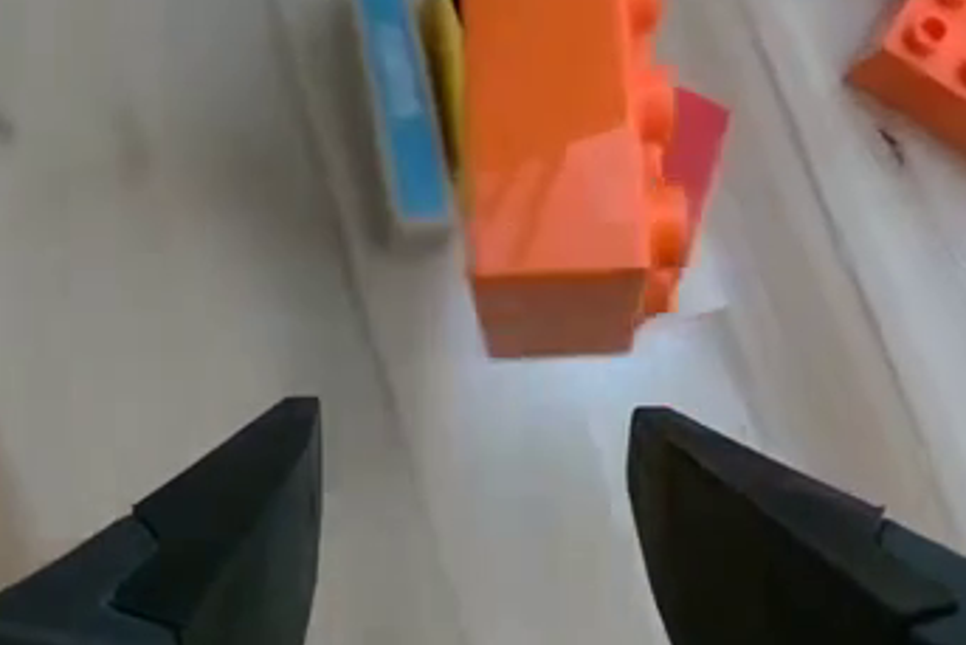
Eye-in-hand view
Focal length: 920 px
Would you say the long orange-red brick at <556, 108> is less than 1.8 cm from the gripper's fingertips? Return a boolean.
False

